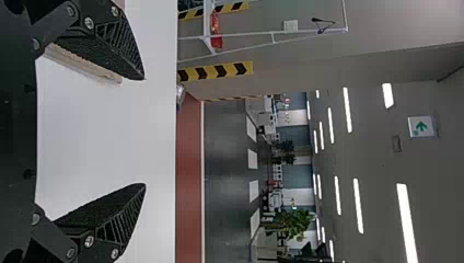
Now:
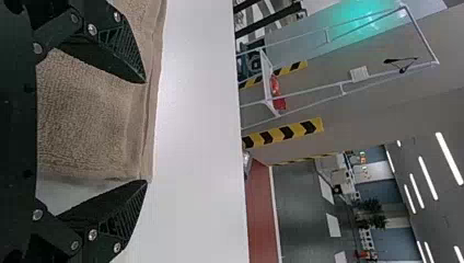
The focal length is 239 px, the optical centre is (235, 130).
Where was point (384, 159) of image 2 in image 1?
[304, 108]
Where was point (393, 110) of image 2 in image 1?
[309, 64]
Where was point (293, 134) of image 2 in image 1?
[226, 73]
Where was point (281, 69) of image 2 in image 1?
[223, 7]
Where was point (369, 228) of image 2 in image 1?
[281, 163]
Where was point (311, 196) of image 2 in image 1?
[237, 133]
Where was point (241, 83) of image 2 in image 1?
[181, 13]
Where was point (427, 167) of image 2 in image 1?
[332, 116]
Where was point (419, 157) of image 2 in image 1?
[329, 108]
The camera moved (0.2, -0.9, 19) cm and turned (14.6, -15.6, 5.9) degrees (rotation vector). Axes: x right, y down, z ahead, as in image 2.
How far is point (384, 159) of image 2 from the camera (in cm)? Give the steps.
Same point in image 1: (304, 108)
Lens distortion: small
With the camera's turn undone = (304, 108) rotated by (-14.6, 15.6, -5.9) degrees = (384, 159)
Parallax in x = 384 − 384 = 0 px, too small to triangulate
Depth by eye ≈ 1115.9 cm
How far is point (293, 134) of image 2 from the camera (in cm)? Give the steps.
Same point in image 1: (226, 73)
Lens distortion: small
With the camera's turn undone = (226, 73) rotated by (-14.6, 15.6, -5.9) degrees = (289, 132)
Parallax in x = 289 − 293 = -4 px, too small to triangulate
Depth by eye ≈ 206.1 cm
